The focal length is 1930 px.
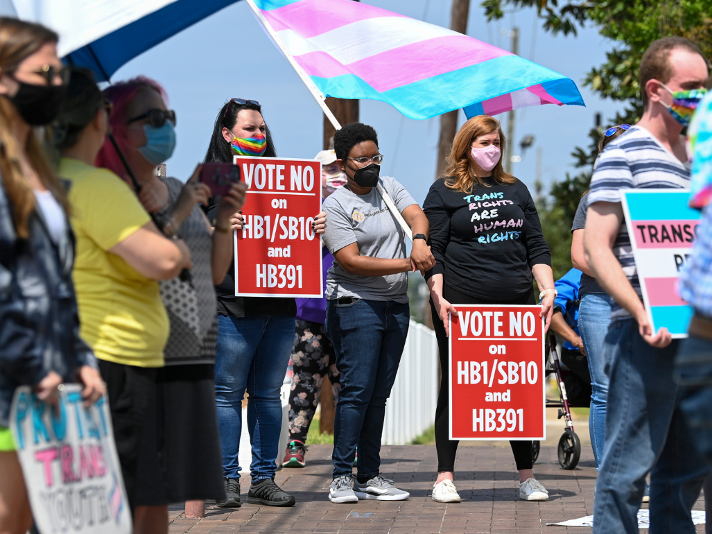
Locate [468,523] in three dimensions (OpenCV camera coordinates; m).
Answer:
(0.64, 1.46, 11.01)

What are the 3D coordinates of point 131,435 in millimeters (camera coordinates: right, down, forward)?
(-782, 587, 6718)

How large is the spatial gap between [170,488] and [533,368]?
572 centimetres

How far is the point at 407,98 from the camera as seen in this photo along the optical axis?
39.0ft

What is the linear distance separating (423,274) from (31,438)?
6.96m

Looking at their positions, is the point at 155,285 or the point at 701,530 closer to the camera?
the point at 155,285

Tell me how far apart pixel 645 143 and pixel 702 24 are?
55.2 feet

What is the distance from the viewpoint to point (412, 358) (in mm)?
25091

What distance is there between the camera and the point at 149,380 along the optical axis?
678 cm

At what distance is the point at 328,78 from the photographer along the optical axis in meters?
12.3

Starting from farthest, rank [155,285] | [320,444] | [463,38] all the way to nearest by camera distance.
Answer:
1. [320,444]
2. [463,38]
3. [155,285]

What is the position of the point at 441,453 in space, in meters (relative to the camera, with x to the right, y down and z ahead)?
(0.55, 1.19, 12.33)

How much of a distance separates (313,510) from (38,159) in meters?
6.46

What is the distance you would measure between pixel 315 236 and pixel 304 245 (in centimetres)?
9

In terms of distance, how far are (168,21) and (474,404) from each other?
4.50m

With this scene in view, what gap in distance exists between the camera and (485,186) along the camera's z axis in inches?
479

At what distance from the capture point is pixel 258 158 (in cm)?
1167

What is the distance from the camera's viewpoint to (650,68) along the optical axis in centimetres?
720

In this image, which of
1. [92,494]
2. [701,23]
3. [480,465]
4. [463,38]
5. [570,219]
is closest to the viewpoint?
[92,494]

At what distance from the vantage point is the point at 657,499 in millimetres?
7375

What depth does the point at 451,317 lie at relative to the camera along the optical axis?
12014 millimetres

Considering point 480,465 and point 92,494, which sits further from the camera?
point 480,465

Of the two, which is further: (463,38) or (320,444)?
(320,444)
